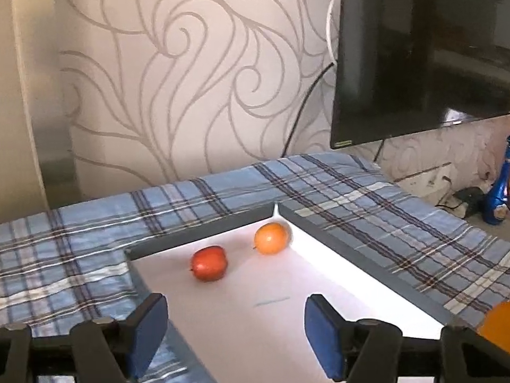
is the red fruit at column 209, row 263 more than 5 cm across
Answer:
No.
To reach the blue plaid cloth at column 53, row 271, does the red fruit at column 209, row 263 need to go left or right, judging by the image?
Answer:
Left.
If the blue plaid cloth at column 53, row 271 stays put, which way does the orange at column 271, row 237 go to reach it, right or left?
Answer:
Left.
